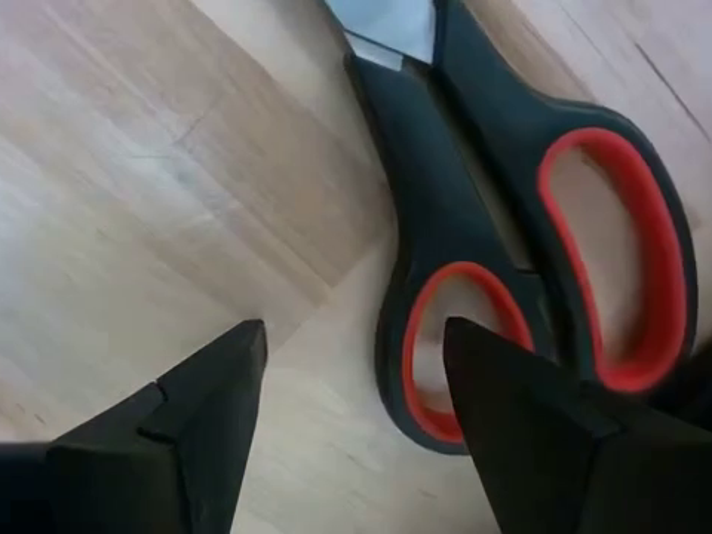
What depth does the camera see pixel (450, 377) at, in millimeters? Pixel (450, 377) sits about 104 millimeters away.
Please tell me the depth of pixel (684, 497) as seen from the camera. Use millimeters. About 49 millimeters from the camera.
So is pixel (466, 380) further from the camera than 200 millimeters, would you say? No.
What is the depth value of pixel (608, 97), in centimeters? 11 centimeters or so.
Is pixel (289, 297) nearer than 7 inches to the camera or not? Yes.
